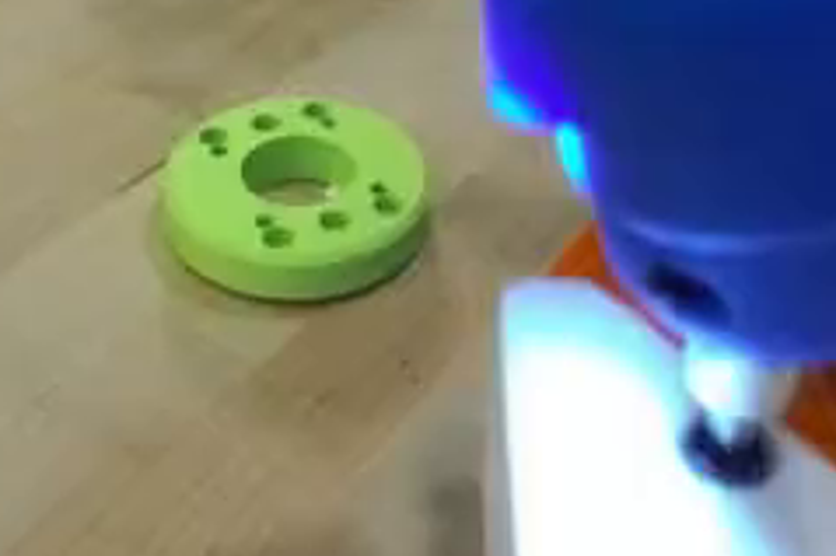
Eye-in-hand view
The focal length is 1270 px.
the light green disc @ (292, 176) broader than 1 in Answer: yes
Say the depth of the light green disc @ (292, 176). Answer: The z-distance from the camera to the light green disc @ (292, 176) is 0.441 m.
